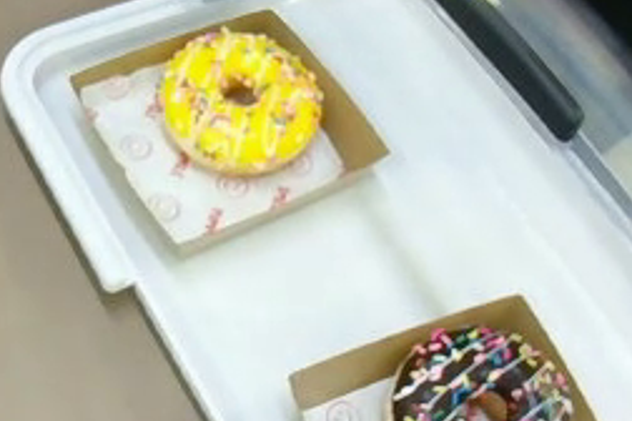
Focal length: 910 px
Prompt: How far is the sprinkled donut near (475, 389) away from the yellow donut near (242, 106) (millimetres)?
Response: 205 mm.

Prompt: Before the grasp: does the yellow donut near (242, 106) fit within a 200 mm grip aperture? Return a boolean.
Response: True

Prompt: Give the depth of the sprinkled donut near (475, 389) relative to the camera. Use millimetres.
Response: 425 mm.

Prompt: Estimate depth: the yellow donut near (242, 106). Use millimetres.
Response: 514 mm.

